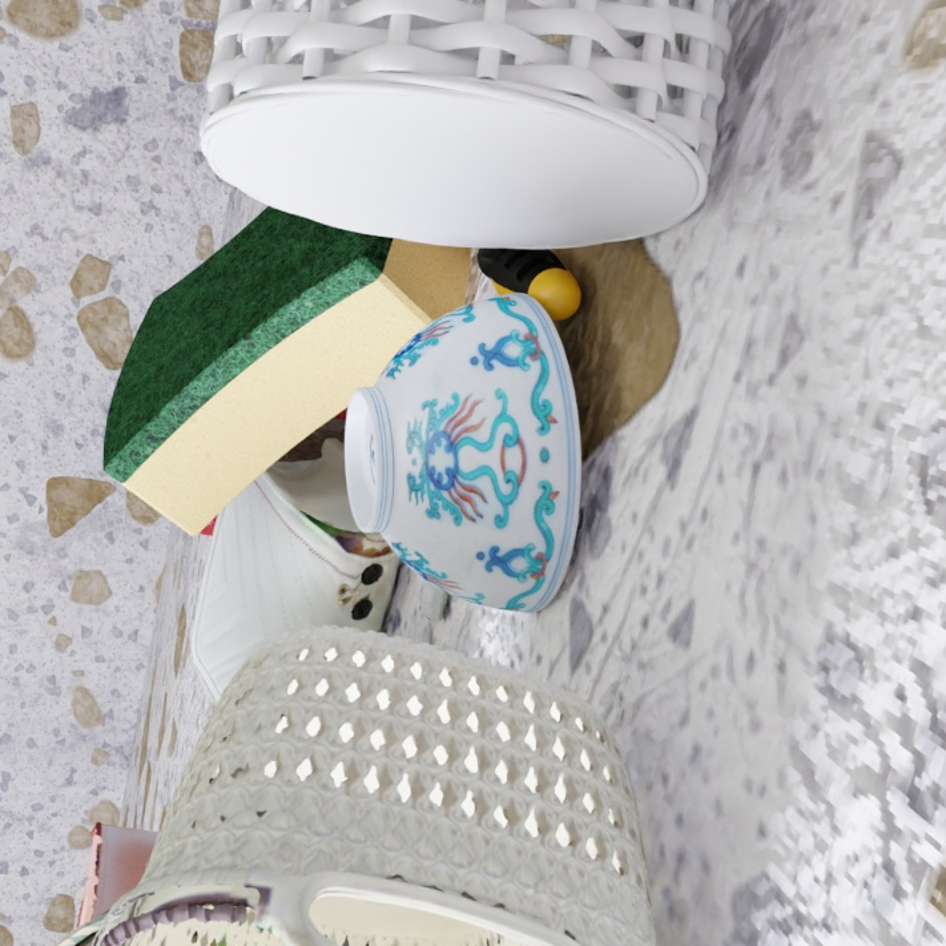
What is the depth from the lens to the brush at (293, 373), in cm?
77.6
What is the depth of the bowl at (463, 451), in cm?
54.7
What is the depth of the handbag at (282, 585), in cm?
83.0
